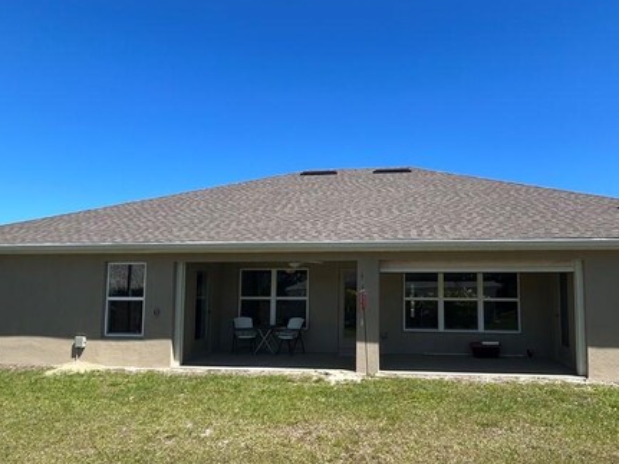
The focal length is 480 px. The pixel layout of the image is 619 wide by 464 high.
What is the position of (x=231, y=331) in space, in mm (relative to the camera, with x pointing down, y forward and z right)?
(2618, 12715, -1983)

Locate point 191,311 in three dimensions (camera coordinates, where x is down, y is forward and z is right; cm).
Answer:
(181, 1113, -262)

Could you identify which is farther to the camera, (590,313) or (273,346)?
(273,346)

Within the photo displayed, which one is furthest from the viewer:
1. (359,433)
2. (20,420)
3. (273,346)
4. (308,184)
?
(308,184)

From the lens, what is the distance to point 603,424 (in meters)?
5.46

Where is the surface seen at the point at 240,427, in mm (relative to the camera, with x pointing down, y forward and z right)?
(2429, 5929, -836)

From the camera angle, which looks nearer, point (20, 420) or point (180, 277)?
point (20, 420)

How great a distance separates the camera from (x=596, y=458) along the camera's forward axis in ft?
14.4

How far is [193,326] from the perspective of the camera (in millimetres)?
11312

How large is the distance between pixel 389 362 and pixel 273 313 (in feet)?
11.6

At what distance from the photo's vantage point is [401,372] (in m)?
9.05

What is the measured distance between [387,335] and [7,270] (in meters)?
8.73

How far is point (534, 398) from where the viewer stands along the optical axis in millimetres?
6777

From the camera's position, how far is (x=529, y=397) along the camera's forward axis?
687 centimetres

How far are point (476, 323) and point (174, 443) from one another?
8231mm

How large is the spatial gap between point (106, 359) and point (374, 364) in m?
5.64

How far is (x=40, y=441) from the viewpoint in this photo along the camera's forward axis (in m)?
5.66

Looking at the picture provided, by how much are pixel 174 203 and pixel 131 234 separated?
307 centimetres

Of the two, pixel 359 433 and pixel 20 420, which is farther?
pixel 20 420

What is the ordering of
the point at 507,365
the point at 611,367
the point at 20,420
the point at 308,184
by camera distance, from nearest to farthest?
the point at 20,420 < the point at 611,367 < the point at 507,365 < the point at 308,184

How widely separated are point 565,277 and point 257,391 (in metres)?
7.00

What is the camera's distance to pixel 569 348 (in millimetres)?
9505

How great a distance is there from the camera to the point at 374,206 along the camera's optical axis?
460 inches
